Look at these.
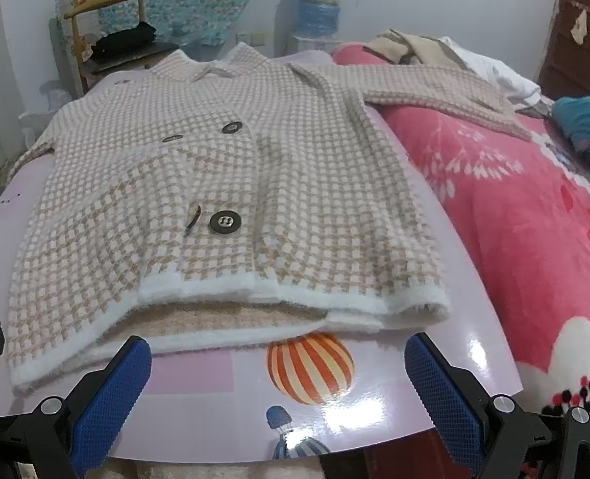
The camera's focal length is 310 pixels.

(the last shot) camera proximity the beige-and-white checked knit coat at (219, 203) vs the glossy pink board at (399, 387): the glossy pink board
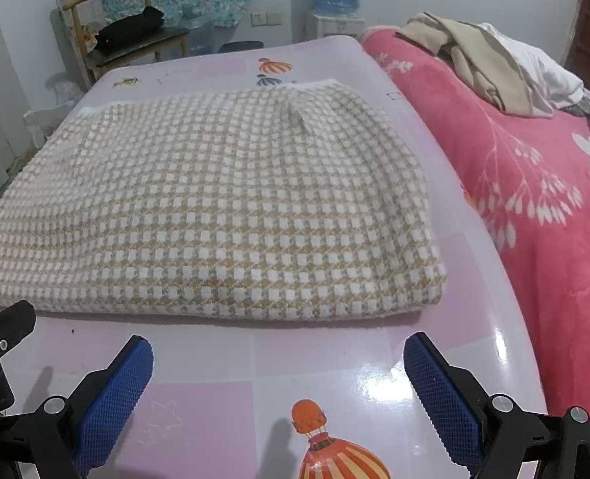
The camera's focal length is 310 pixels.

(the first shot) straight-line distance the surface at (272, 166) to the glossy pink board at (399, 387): 21.9 cm
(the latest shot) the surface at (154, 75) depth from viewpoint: 51.6 cm
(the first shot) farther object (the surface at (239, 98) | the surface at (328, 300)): the surface at (239, 98)
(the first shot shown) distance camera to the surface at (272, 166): 29.5 cm
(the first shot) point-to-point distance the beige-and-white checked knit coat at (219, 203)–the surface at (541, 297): 29.2 cm
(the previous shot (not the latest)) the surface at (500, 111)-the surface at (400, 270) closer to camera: the surface at (400, 270)
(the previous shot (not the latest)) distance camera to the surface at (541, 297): 21.2 cm
